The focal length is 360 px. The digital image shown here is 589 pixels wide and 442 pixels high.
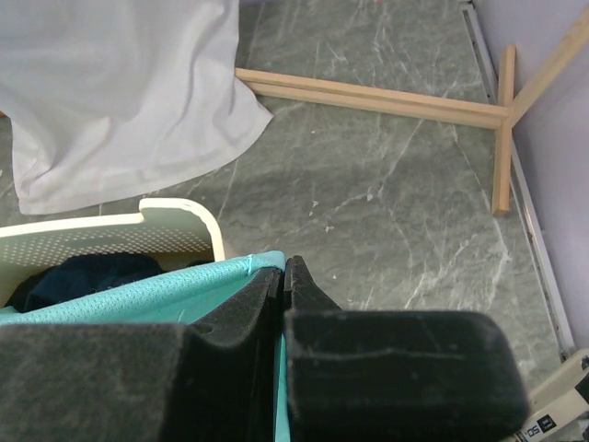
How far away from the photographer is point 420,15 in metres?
0.597

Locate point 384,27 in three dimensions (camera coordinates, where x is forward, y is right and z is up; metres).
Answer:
(0.596, 0.137, 0.317)

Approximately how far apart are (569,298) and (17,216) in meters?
0.796

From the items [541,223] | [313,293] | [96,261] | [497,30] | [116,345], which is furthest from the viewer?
[497,30]

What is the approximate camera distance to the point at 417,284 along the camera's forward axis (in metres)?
0.469

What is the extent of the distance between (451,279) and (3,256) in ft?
1.798

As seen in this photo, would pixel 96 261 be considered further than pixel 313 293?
Yes

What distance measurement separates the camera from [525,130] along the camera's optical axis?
19.89 inches

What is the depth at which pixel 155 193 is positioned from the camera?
543mm

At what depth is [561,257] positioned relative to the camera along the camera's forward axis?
18.65 inches

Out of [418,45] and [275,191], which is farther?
[418,45]

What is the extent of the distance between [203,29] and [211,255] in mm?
331

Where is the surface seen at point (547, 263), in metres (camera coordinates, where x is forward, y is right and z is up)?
(0.473, 0.325, -0.060)

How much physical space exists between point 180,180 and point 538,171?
1.679 feet

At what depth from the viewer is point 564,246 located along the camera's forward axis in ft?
1.536

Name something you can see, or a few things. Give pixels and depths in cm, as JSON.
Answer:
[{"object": "basket", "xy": [111, 230], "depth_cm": 37.8}]

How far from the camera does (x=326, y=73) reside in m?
0.579

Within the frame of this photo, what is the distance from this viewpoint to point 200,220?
327 mm
